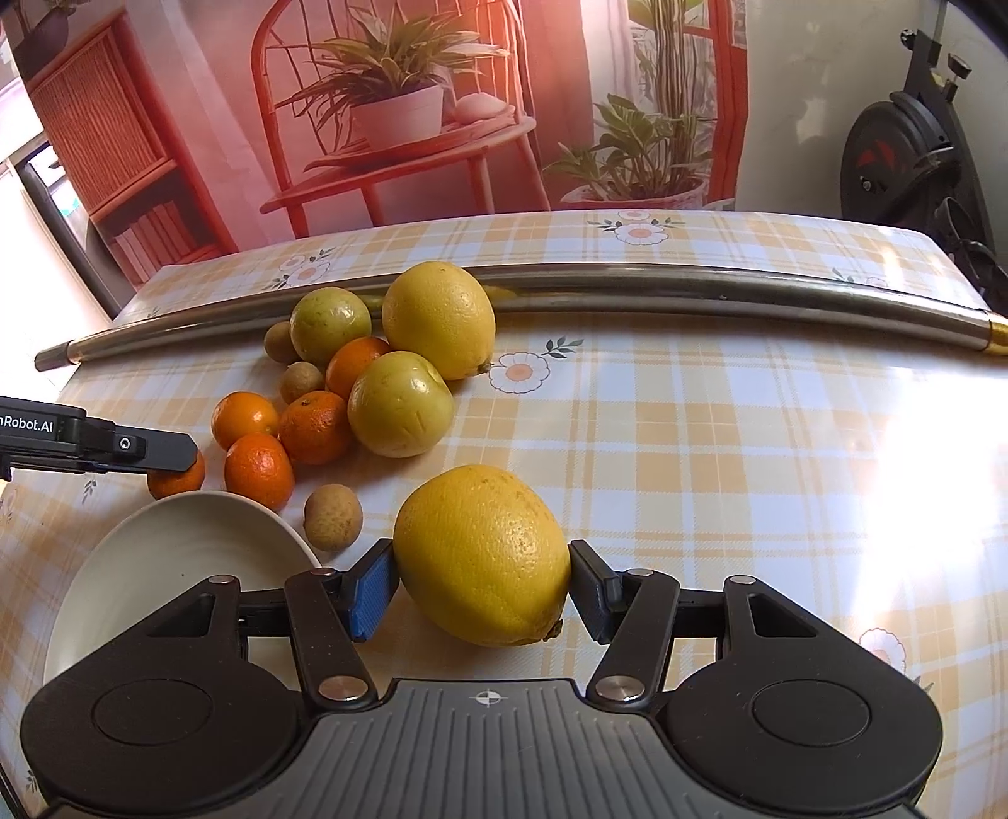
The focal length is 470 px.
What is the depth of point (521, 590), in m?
0.12
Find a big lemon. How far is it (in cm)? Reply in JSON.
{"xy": [477, 544], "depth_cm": 11.7}
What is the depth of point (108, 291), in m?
0.97
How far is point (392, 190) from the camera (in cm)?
66.9
